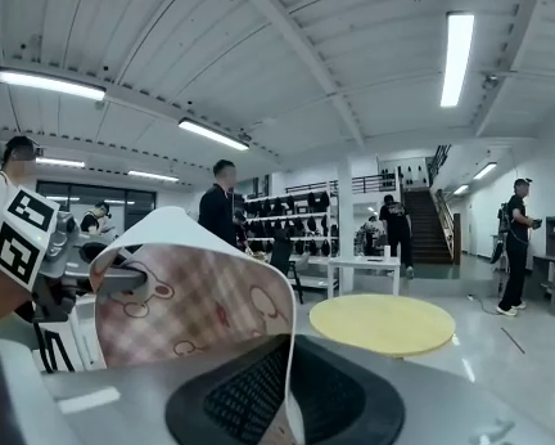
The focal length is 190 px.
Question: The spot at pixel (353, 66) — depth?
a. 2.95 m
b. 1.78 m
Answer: b

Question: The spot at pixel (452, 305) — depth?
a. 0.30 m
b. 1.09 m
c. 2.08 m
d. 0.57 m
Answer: c

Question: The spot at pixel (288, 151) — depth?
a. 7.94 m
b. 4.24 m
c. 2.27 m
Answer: b

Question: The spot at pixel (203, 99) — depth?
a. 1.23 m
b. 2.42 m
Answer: b

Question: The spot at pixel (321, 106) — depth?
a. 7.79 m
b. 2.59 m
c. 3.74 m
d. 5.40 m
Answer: b

